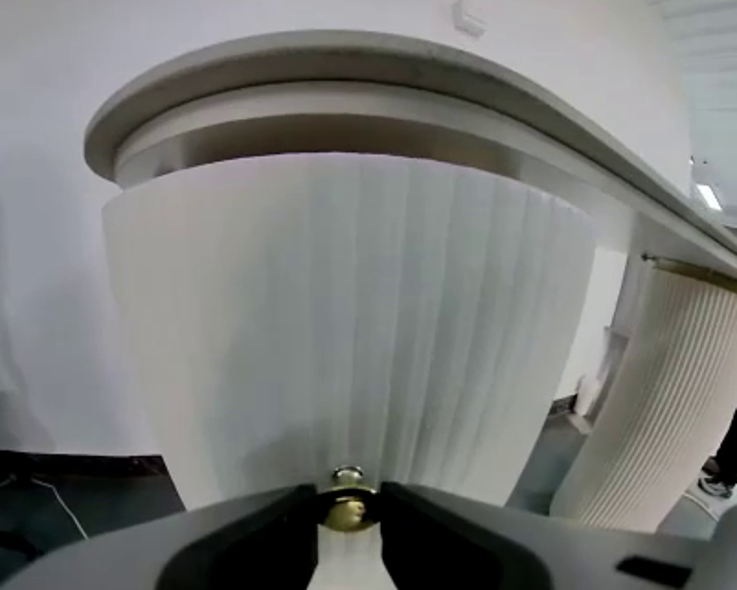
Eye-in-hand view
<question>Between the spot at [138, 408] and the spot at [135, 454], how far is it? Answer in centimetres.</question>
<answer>18.2 cm</answer>
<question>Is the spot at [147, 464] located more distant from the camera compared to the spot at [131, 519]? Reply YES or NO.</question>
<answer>YES</answer>
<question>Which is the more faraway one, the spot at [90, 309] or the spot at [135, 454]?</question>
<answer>the spot at [135, 454]</answer>
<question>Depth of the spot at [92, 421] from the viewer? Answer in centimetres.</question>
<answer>50.3 cm</answer>
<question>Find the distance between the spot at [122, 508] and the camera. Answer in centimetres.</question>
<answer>44.4 cm</answer>
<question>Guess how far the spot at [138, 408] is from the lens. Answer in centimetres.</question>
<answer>54.5 cm</answer>
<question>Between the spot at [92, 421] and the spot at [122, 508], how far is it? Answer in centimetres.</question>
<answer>26.2 cm</answer>
